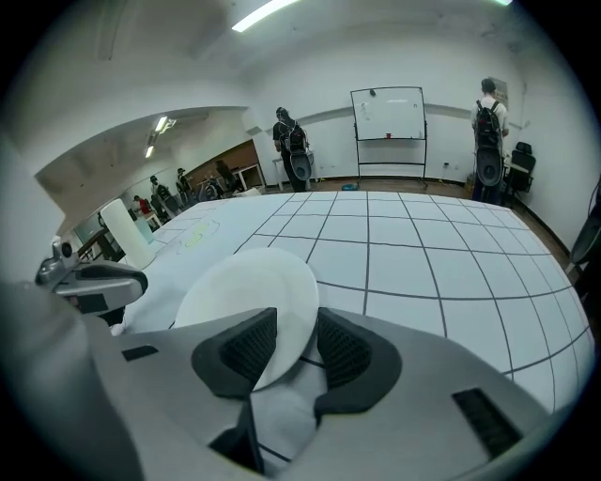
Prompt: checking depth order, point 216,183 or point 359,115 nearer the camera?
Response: point 359,115

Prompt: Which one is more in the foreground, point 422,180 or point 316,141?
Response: point 422,180

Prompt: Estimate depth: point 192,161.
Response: 15 ft

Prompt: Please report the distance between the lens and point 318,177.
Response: 10 ft

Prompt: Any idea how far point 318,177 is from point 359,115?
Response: 5 ft

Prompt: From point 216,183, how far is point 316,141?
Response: 9 ft

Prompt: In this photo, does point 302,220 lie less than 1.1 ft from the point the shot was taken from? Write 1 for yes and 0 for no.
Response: 1

